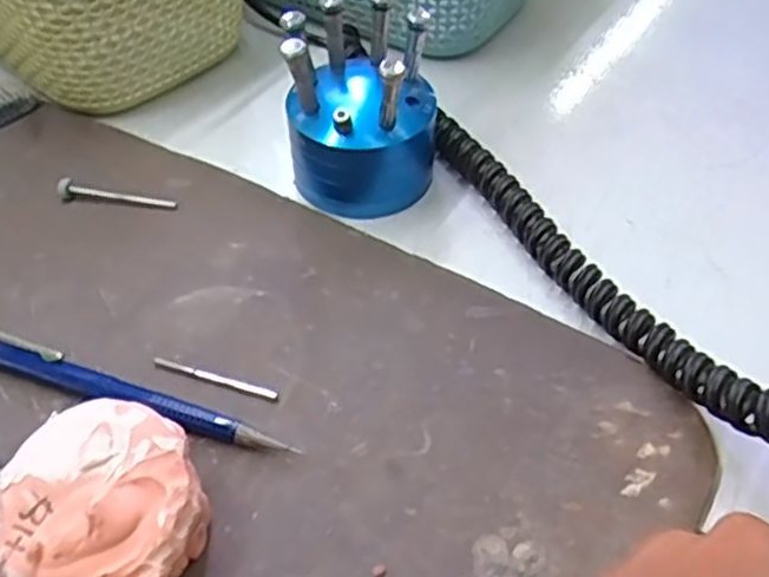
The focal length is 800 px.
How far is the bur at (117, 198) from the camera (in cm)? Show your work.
Opposite edges: (57, 191), (175, 201)
Actual size ≈ 4.7 cm
Size in pixels = √((175 − 57)² + (201 − 191)²) = 118 px
Depth = focal length × actual size ÷ size in pixels = 800 × 4.7 ÷ 118 = 31.9 cm
